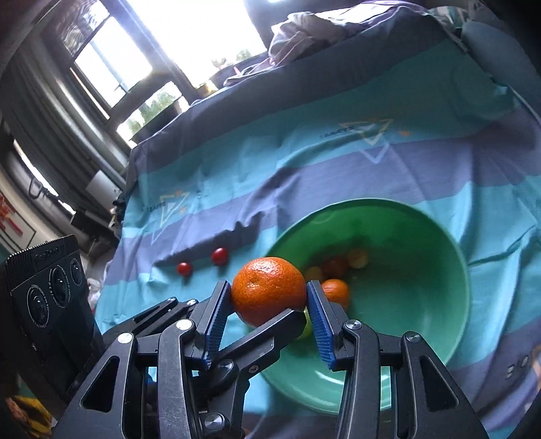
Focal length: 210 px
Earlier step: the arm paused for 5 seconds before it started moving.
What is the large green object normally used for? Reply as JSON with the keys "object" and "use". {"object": "bowl", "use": "holding food or other items"}
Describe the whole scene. A black gripper holds a round orange fruit in front of a green bowl that has a few more pieces of fruit in it. The bowl sits on a bed with a blue and purple striped sheet, and two small red round items lie on the sheet nearby. A bright window and a pile of fabric can be seen in the background.
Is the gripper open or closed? Closed around a fruit
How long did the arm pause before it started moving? The arm paused for 5 seconds.
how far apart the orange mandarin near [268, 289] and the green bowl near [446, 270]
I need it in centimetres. 16.4cm
